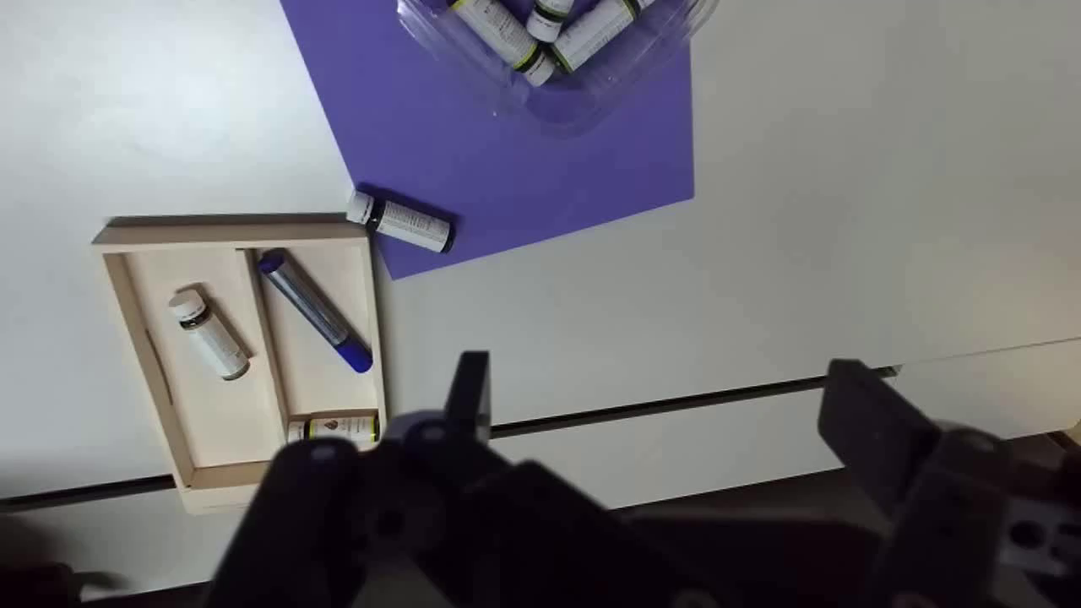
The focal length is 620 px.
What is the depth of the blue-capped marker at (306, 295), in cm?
52.1
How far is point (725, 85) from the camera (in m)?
0.468
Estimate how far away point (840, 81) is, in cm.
48.6
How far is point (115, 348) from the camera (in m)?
0.490
